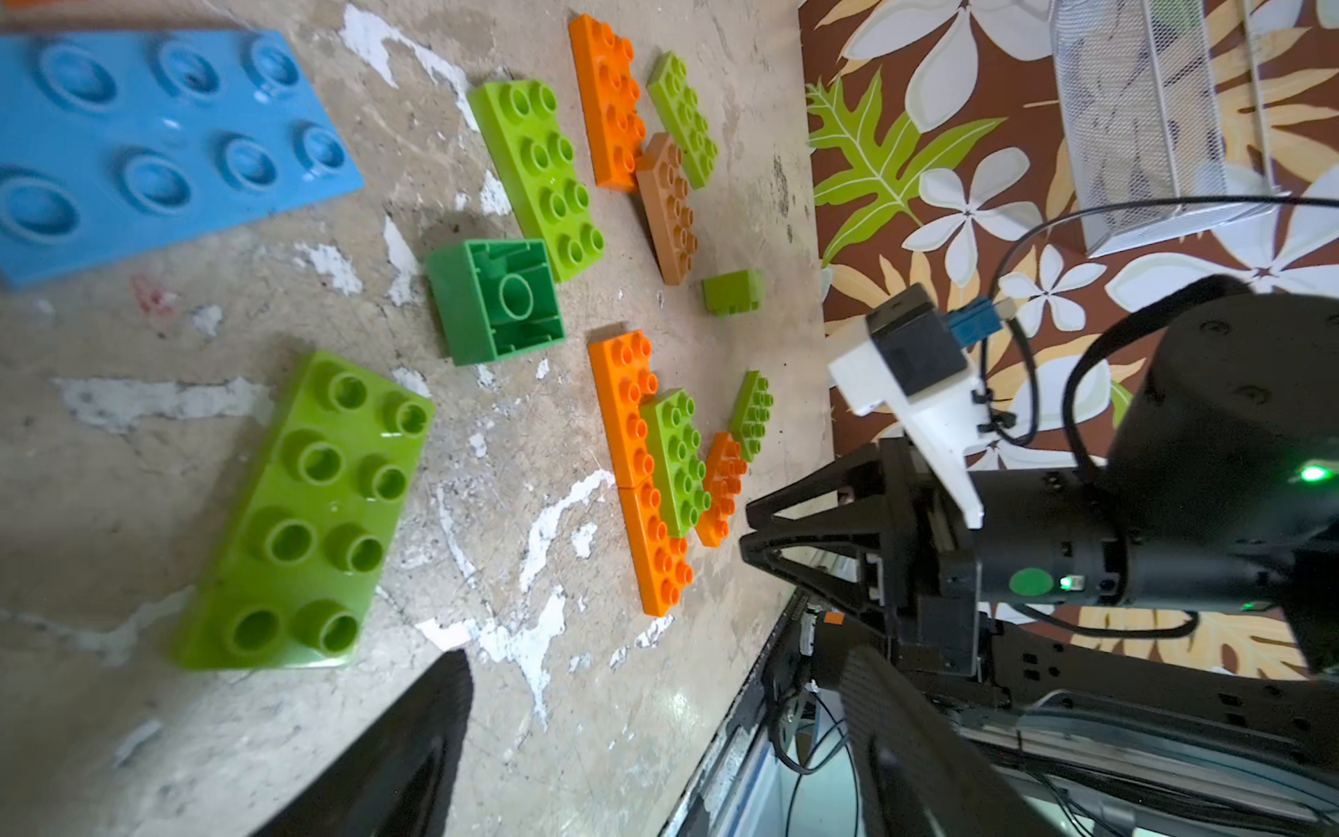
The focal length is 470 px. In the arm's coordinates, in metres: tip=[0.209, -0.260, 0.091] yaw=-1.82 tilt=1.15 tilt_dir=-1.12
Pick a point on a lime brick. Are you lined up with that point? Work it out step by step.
Lime brick: pixel (305, 508)
Going straight down, the gripper lands at: (423, 623)
Offset right in the picture ≈ -0.037 m
Offset up in the picture ≈ 0.032 m
Picture right, in the arm's axes = (cos(yaw), sin(yaw)) = (cos(-1.82), sin(-1.82)) = (-0.247, -0.969)
Picture up, in the arm's axes = (-sin(yaw), cos(yaw)) = (0.969, -0.247)
Move = offset right × picture right + offset up × picture up = -0.037 × (-0.247, -0.969) + 0.032 × (0.969, -0.247) = (0.040, 0.028) m
Target = tip + move = (0.209, -0.260) + (0.040, 0.028) = (0.249, -0.232) m
Distance to move = √(0.040² + 0.028²) = 0.049 m
Lined up (within 0.02 m)? 0.049 ≥ 0.02, so no
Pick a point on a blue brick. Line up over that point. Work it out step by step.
Blue brick: pixel (145, 145)
Going straight down, the gripper lands at: (423, 623)
Offset right in the picture ≈ -0.069 m
Offset up in the picture ≈ 0.094 m
Picture right, in the arm's axes = (cos(yaw), sin(yaw)) = (cos(-1.82), sin(-1.82)) = (-0.247, -0.969)
Picture up, in the arm's axes = (-sin(yaw), cos(yaw)) = (0.969, -0.247)
Move = offset right × picture right + offset up × picture up = -0.069 × (-0.247, -0.969) + 0.094 × (0.969, -0.247) = (0.108, 0.044) m
Target = tip + move = (0.209, -0.260) + (0.108, 0.044) = (0.317, -0.216) m
Distance to move = √(0.108² + 0.044²) = 0.117 m
Lined up before the move (within 0.02 m)? 0.117 ≥ 0.02, so no
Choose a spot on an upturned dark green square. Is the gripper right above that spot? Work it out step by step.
Upturned dark green square: pixel (496, 301)
Going straight down, the gripper lands at: (423, 623)
Offset right in the picture ≈ 0.001 m
Offset up in the picture ≈ 0.087 m
Picture right, in the arm's axes = (cos(yaw), sin(yaw)) = (cos(-1.82), sin(-1.82)) = (-0.247, -0.969)
Picture up, in the arm's axes = (-sin(yaw), cos(yaw)) = (0.969, -0.247)
Move = offset right × picture right + offset up × picture up = 0.001 × (-0.247, -0.969) + 0.087 × (0.969, -0.247) = (0.084, -0.022) m
Target = tip + move = (0.209, -0.260) + (0.084, -0.022) = (0.293, -0.282) m
Distance to move = √(0.084² + (-0.022)²) = 0.087 m
Lined up (within 0.02 m)? 0.087 ≥ 0.02, so no
